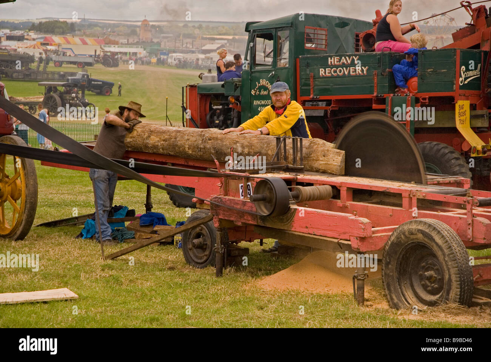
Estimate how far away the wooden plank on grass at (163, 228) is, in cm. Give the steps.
Edge pixels: (153, 228), (175, 228)
True span ≈ 30.6 cm
Apparent span = 175 − 153 = 22 px
Focal length ≈ 590 px
Distance = focal length × true span ÷ apparent span = 590 × 30.6 ÷ 22 = 820.6 cm
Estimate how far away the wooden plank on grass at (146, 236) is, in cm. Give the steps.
Edge pixels: (134, 233), (155, 235)
True span ≈ 30.2 cm
Apparent span = √((155 − 134)² + (235 − 233)²) = 21 px
Distance = focal length × true span ÷ apparent span = 590 × 30.2 ÷ 21 = 848.5 cm
